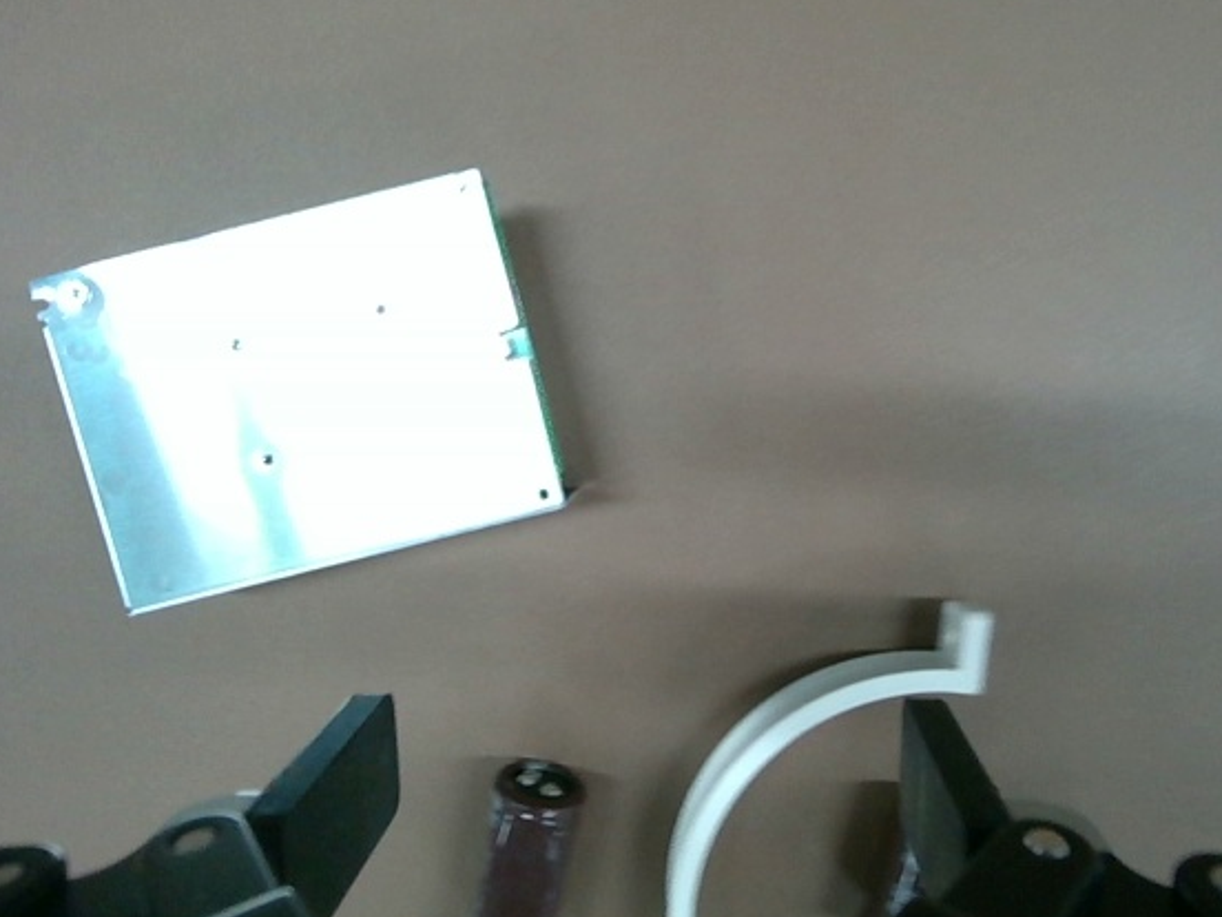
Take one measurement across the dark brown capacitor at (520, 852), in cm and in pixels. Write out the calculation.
Actual span ≈ 2.5 cm
Opposite edges: (491, 848), (570, 859)
Span in the image = √((570 - 491)² + (859 - 848)²) = 80 px
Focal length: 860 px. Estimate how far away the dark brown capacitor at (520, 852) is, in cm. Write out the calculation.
Depth = focal length · actual span / span in the image = 860 · 2.5 / 80 = 26.9 cm
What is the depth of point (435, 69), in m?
0.275
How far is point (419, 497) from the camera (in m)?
0.242
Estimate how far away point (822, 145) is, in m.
0.280
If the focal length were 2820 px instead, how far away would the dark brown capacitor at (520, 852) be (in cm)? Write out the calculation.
Depth = focal length · actual span / span in the image = 2820 · 2.5 / 80 = 88.1 cm
